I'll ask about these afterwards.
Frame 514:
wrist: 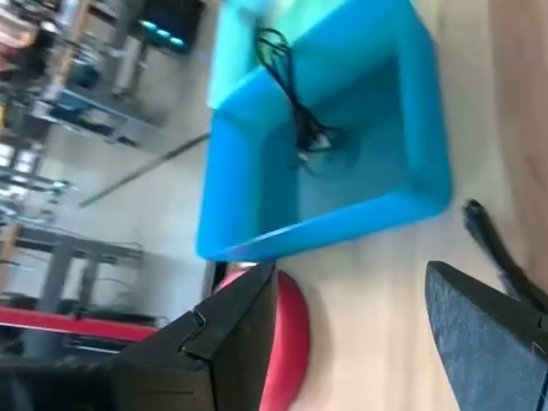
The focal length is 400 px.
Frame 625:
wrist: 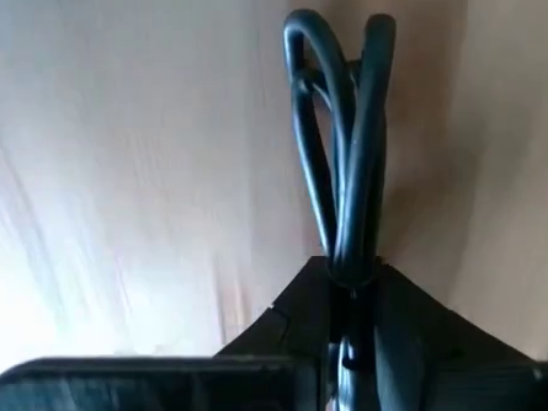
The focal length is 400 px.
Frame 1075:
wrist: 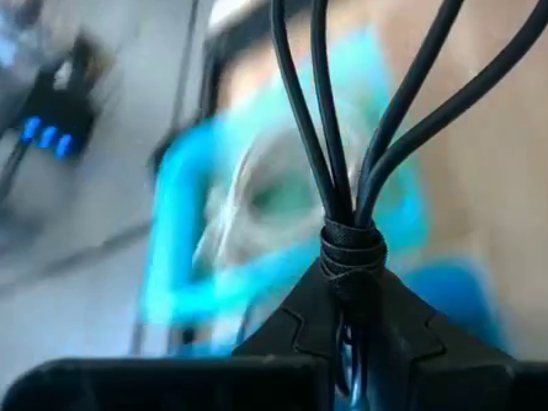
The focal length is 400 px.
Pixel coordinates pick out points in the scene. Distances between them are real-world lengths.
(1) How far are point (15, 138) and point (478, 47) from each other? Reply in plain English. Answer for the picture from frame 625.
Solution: It's about 0.110 meters.
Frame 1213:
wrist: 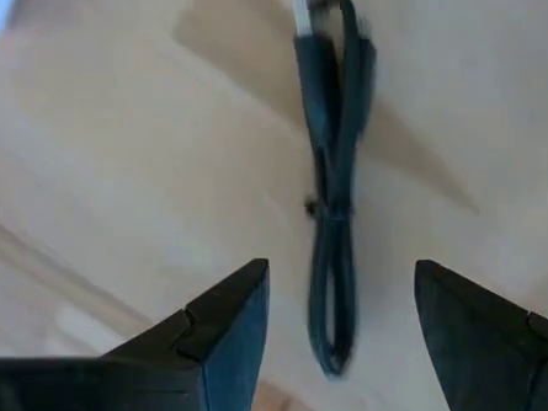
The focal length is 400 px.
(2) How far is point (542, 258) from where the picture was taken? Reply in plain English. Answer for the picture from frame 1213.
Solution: Maybe 0.128 meters.
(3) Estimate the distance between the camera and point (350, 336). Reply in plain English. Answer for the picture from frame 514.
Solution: Point (350, 336) sits about 0.317 meters away.
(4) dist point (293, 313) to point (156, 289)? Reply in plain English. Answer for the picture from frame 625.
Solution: About 0.065 meters.
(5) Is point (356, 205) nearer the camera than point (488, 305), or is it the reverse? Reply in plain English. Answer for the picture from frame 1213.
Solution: The nearer one is point (488, 305).
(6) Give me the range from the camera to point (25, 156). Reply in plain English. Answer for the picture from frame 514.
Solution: Depth: 4.853 meters.
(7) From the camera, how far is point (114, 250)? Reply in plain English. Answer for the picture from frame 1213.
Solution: Depth: 0.141 meters.
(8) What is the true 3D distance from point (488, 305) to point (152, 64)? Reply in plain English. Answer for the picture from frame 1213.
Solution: It comes to 0.122 meters.
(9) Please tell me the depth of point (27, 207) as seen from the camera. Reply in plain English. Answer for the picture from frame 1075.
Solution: Close to 3.334 meters.
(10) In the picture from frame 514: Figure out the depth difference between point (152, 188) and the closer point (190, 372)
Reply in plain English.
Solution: About 3.166 meters.
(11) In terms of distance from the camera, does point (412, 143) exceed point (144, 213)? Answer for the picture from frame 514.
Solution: No
